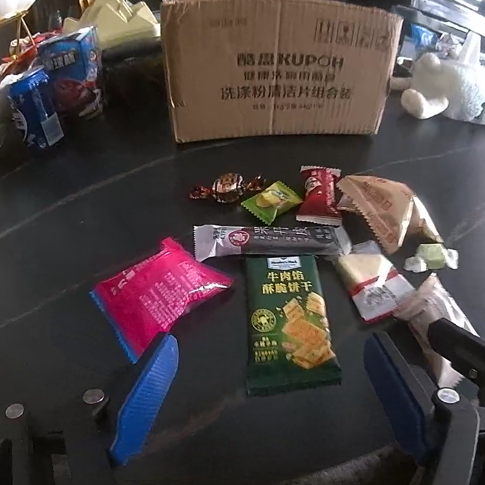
[request] For the blue can @ (35, 118), the stationary target, which direction must the cardboard box @ (248, 65) be moved horizontally in the image?
[reply] left
[request] Do you think the green cracker packet @ (292, 356) is too wide for the gripper fingers if they open to 20 millimeters? Write 1 for yes and 0 for no.
[reply] 1
[request] Which way along the image's horizontal axis does the pink packet @ (142, 303) need to go to meet the blue can @ (35, 118)? Reply with left or right.
[reply] left
[request] Seen from the camera, does the green cracker packet @ (292, 356) have to move closer or farther to get over to the blue can @ (35, 118)?
[reply] farther
[request] The green cracker packet @ (292, 356) is the goal: which vertical direction on screen gets the cardboard box @ (248, 65) there?
[reply] down
[request] The pink packet @ (142, 303) is where the green cracker packet @ (292, 356) has to end up. Which way does it move, left or right?
[reply] left
[request] Imagine the robot picked up the blue can @ (35, 118) and placed it at the pink packet @ (142, 303). Would it have moved the object closer to the camera or farther from the camera?
[reply] closer
[request] Say whether the green cracker packet @ (292, 356) appears up or down from the blue can @ (35, 118) in the image.
[reply] down
